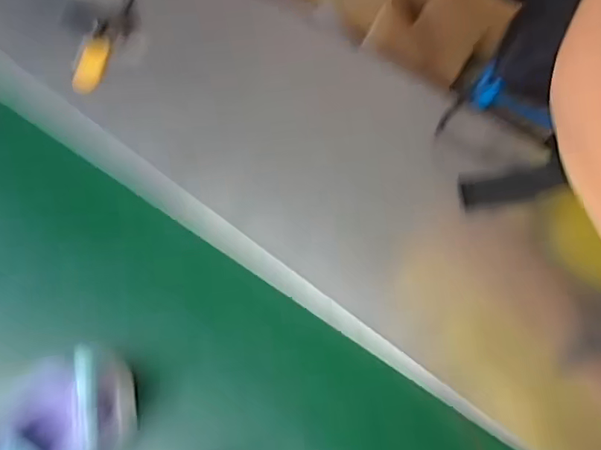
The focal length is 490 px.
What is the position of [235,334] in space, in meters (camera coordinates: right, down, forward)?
(-0.065, 0.111, 0.500)

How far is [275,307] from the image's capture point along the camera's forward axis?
515 millimetres

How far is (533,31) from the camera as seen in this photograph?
0.729 m

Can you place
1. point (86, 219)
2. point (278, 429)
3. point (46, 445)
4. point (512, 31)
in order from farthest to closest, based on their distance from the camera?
point (512, 31) → point (86, 219) → point (278, 429) → point (46, 445)

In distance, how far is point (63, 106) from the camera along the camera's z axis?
48.5 cm

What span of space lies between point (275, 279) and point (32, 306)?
25.4 centimetres

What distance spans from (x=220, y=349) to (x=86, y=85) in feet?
0.968

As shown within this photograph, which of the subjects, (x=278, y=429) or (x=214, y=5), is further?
(x=214, y=5)

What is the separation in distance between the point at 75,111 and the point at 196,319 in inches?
9.33

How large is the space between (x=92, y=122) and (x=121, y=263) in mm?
143

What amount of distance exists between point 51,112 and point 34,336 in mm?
218

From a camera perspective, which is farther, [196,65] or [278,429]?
[196,65]

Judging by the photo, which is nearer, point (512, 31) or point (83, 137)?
point (83, 137)

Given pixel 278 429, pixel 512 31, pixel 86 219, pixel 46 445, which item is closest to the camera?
pixel 46 445

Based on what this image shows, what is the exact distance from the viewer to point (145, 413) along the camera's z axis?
455mm

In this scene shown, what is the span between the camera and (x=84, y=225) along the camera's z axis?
0.508 metres

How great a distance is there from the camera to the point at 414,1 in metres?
1.154

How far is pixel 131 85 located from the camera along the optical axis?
49.9 centimetres

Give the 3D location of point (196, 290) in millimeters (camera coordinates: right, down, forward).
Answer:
(-107, 67, 511)

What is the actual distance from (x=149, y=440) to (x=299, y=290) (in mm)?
190

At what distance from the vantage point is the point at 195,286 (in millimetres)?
512

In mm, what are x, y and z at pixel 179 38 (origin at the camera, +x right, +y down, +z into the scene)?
(-128, -198, 515)

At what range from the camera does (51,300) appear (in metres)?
0.494
